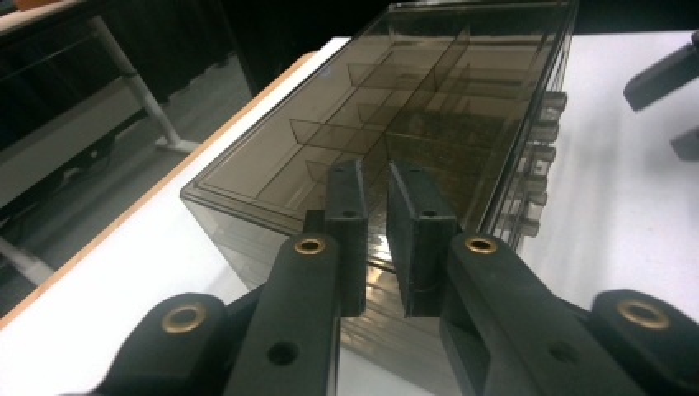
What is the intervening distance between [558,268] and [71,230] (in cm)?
183.3

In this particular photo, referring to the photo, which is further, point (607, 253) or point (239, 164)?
point (607, 253)

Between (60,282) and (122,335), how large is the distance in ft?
0.318

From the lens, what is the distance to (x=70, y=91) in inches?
66.49

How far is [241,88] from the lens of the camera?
2.241m

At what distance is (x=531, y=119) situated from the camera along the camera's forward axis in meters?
0.145

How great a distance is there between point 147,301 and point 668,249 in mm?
334

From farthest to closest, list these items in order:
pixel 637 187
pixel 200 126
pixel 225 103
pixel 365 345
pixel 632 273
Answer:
1. pixel 225 103
2. pixel 200 126
3. pixel 637 187
4. pixel 632 273
5. pixel 365 345

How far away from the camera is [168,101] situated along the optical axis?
7.533ft

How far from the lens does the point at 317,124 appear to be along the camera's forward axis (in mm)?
211

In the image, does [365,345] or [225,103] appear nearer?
[365,345]

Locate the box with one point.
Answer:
(396, 124)

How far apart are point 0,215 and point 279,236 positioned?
2090mm

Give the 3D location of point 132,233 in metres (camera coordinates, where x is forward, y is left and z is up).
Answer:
(0.311, 0.190, -0.031)

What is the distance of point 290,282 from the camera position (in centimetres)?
6.4

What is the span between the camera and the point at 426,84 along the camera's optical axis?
0.751 feet

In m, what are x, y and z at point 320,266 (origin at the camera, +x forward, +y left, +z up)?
(0.068, 0.006, -0.013)

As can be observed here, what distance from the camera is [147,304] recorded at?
0.828 feet
